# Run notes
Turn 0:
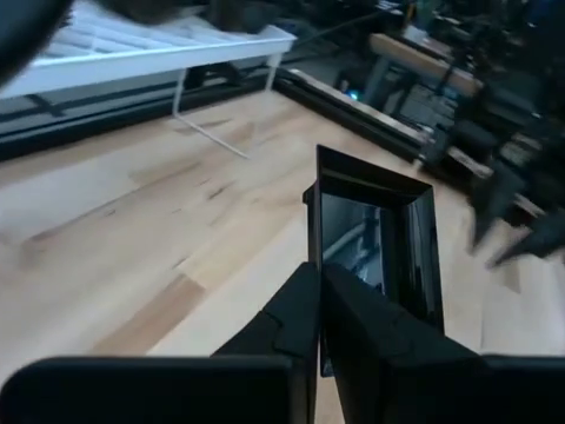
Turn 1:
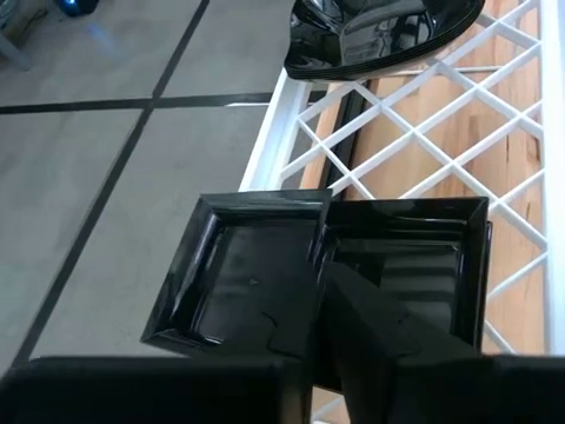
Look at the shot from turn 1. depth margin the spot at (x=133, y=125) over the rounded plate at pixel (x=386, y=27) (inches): 68
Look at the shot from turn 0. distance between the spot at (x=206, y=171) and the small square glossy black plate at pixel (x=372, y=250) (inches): 13
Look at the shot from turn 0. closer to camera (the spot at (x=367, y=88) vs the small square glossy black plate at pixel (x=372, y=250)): small square glossy black plate at pixel (x=372, y=250)
